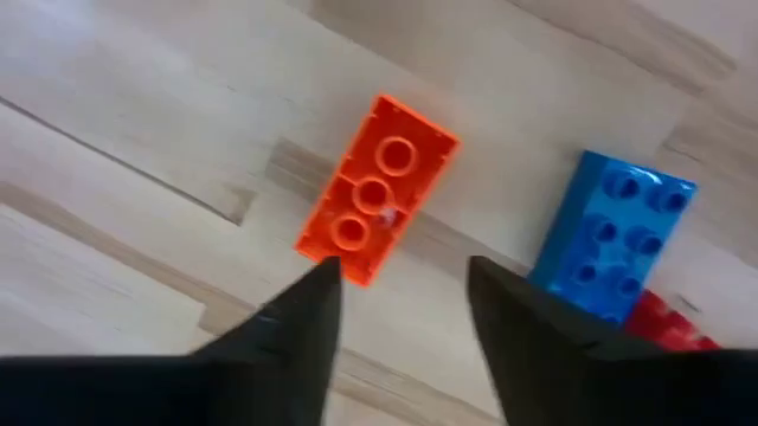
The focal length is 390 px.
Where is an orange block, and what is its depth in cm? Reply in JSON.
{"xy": [404, 148], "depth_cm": 13.1}
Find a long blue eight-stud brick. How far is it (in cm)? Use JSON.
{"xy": [624, 200], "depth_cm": 12.8}
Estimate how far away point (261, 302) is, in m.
0.176
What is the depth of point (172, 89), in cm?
15.1
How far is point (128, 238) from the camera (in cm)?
17.2
